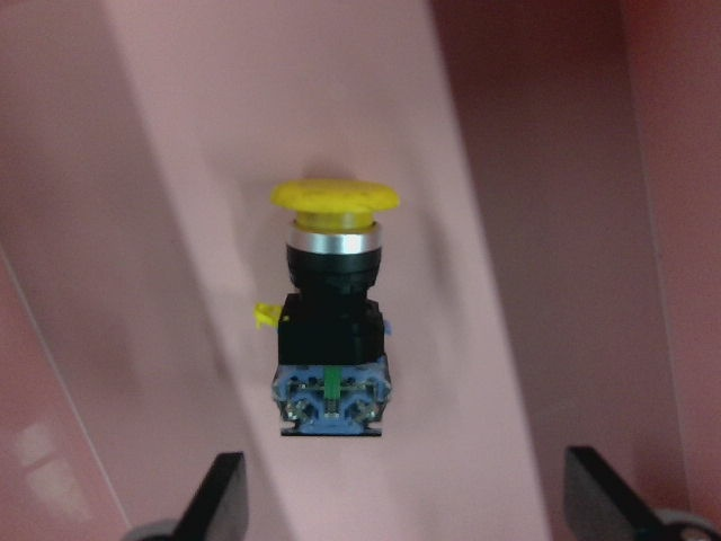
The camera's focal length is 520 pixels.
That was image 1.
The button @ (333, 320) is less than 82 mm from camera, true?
No.
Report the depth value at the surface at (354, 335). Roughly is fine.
155 mm.
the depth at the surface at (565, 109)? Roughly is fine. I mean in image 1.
173 mm.
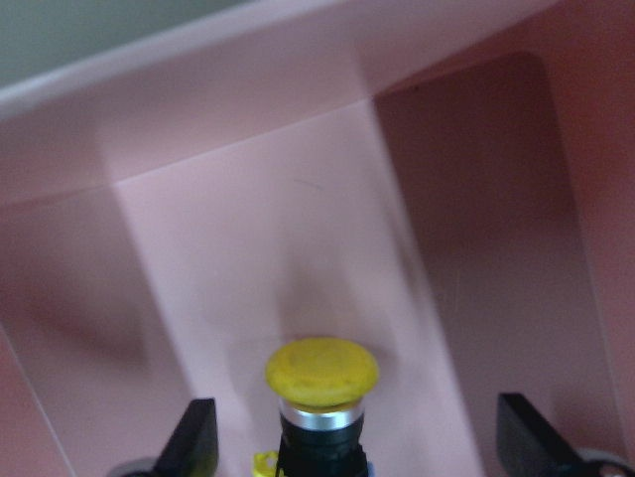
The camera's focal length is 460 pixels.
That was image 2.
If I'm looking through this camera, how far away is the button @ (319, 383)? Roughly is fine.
143 mm.
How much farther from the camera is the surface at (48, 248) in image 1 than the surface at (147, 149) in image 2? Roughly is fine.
52 mm.
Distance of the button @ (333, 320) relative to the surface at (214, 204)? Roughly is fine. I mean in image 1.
59 mm.
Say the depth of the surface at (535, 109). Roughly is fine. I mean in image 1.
173 mm.
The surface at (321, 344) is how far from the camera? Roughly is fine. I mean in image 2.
166 mm.
